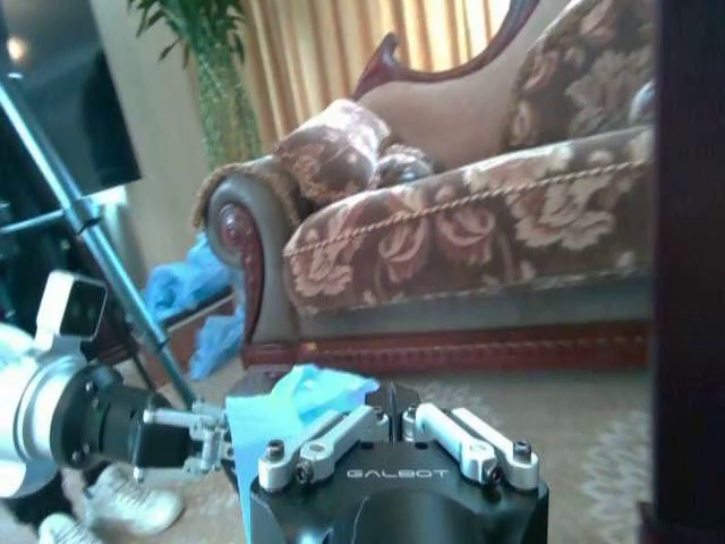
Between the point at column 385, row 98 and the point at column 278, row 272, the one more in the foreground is the point at column 278, row 272.
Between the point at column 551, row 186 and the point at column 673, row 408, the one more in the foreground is the point at column 673, row 408.
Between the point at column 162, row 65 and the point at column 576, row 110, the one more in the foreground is the point at column 576, row 110.
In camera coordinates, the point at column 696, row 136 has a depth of 43.6 cm.
